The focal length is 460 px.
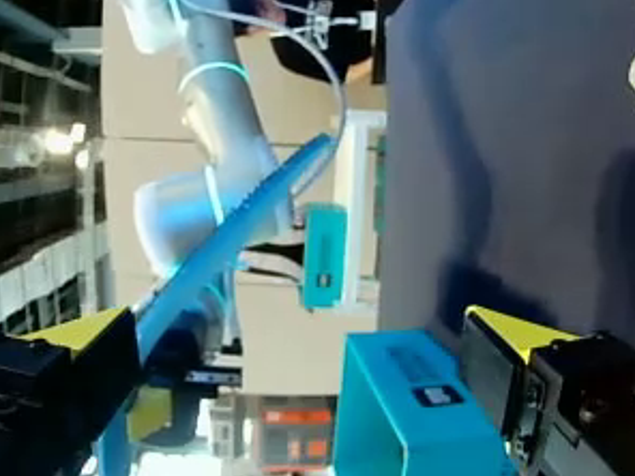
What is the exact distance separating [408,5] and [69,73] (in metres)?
6.861

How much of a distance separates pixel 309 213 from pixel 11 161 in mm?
5254

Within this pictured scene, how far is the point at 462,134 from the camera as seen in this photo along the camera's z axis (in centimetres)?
62.9

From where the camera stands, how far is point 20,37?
4711 mm

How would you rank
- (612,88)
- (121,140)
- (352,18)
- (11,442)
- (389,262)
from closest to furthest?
(11,442), (612,88), (389,262), (352,18), (121,140)

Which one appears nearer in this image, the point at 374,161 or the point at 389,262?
the point at 389,262

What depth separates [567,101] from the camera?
14.92 inches

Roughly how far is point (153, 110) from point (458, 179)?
1.861 m

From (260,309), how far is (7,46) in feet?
16.871

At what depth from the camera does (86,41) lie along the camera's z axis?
209.58 inches

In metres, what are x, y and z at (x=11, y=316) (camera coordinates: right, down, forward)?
(-4.251, 1.337, 5.341)

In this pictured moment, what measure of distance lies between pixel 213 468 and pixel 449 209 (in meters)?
6.877

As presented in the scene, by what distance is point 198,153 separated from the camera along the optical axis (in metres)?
2.211

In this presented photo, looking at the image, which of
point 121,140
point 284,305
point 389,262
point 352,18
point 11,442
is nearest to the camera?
point 11,442

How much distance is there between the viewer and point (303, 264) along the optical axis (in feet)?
5.957

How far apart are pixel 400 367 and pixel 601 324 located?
32.6 cm

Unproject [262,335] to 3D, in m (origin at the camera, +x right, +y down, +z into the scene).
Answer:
(-0.315, 0.584, 2.635)

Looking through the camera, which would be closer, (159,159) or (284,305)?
(159,159)

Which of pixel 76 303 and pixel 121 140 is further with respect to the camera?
pixel 76 303

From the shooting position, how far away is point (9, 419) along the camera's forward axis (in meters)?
0.058

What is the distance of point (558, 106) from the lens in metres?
0.393

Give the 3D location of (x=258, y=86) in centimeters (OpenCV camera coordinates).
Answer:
(-29.1, -73.8, 212.6)

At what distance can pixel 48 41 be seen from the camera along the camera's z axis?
5.159 metres
